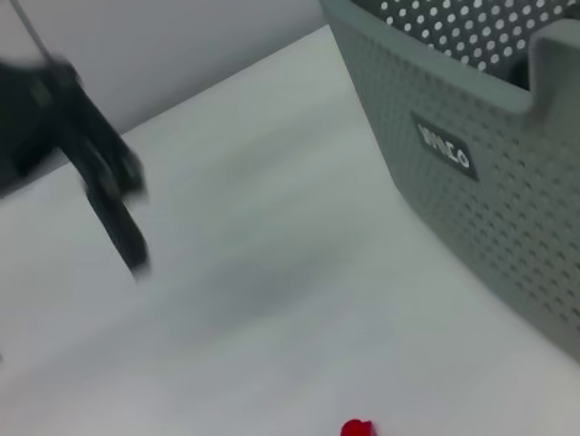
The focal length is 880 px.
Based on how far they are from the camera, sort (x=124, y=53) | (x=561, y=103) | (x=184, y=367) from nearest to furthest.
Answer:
(x=561, y=103) → (x=184, y=367) → (x=124, y=53)

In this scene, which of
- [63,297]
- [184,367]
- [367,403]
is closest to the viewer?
[367,403]

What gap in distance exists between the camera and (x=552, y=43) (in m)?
0.263

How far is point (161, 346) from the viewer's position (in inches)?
21.56

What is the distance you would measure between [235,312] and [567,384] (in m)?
0.211

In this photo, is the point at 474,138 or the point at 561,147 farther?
the point at 474,138

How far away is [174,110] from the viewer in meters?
0.830

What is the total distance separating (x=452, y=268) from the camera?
498 mm

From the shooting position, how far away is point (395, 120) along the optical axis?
46.6 centimetres

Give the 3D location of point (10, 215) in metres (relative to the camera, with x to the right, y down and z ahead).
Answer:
(-0.248, -0.002, 0.784)

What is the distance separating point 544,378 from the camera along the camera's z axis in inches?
16.29

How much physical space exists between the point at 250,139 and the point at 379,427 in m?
0.343

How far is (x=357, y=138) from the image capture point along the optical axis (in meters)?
0.654

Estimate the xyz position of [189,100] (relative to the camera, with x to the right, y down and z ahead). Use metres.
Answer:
(-0.096, -0.112, 0.838)

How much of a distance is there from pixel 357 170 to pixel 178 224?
5.55 inches

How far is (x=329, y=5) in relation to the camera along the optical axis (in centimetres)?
44.4

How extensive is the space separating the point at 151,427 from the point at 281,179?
22.7 centimetres

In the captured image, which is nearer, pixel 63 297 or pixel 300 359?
pixel 300 359

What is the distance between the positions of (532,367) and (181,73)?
1.719ft

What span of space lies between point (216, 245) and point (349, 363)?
17.6 cm

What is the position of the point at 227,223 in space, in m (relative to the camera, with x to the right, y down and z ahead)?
(-0.045, 0.004, 0.633)

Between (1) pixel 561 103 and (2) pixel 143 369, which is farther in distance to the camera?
(2) pixel 143 369

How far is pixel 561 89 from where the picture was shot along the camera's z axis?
0.924 feet
